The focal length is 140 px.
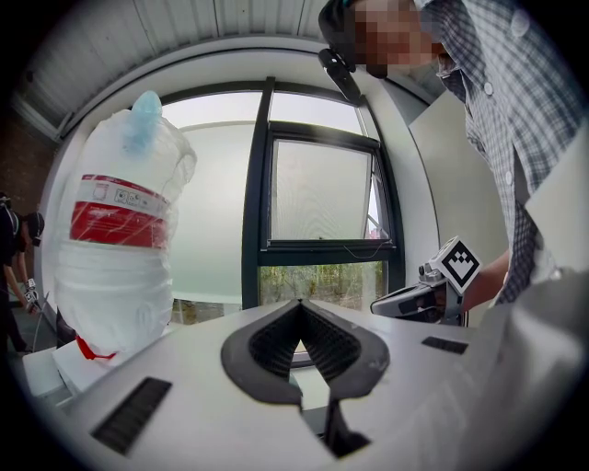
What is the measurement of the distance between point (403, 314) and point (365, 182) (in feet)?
3.42

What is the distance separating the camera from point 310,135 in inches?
33.02

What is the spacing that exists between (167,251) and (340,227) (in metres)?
0.92

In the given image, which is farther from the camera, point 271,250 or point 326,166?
point 326,166

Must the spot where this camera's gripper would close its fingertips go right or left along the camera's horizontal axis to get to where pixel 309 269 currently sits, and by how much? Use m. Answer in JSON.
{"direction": "right", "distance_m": 0.072}

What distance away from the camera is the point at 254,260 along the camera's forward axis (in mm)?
621

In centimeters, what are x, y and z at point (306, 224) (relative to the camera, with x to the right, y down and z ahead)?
(6.5, -6.9, 90.5)

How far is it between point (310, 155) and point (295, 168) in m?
0.16

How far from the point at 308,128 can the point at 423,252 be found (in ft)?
3.49

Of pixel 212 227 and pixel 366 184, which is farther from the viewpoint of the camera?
pixel 366 184

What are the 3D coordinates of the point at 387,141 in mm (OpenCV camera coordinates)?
(699, -713, 827)

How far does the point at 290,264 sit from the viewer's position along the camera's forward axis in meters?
0.69

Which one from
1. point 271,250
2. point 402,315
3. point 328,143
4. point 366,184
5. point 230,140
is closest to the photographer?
point 402,315

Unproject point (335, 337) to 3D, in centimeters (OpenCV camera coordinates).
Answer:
(2.1, 5.4, 6.2)

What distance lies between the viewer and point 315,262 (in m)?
0.71

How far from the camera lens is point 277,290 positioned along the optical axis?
763mm

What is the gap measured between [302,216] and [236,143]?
0.67 m

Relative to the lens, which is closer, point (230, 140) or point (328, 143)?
point (230, 140)

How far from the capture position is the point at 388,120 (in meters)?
0.76

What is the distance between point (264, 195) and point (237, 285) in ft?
1.65

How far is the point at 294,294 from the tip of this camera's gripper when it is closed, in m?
0.73

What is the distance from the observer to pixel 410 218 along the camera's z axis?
713mm

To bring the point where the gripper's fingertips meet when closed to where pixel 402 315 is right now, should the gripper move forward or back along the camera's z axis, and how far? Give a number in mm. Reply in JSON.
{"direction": "forward", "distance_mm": 59}

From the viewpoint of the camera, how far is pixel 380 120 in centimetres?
84.7

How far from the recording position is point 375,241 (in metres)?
0.77

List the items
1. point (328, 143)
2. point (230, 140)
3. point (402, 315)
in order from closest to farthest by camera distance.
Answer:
1. point (402, 315)
2. point (230, 140)
3. point (328, 143)

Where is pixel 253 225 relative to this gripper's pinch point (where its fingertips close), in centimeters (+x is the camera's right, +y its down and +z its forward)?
(-20.9, -9.4, 52.9)
